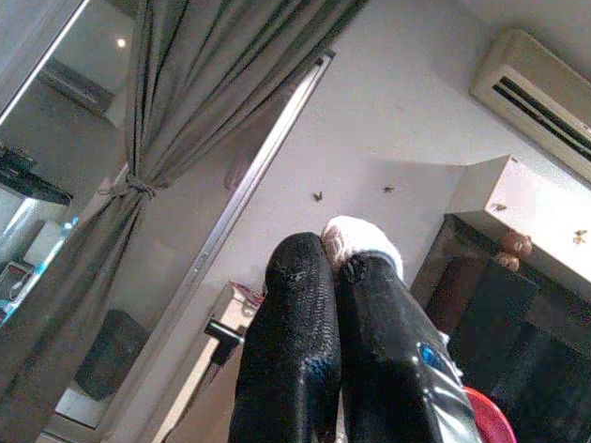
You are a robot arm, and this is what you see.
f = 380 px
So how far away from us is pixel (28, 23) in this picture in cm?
108.4 centimetres
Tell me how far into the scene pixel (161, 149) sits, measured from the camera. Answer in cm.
113.9 centimetres
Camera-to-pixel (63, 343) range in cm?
110.5 centimetres
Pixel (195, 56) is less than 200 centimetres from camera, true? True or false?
True
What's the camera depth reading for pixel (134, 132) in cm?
110.4 centimetres
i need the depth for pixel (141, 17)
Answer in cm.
107.0 centimetres
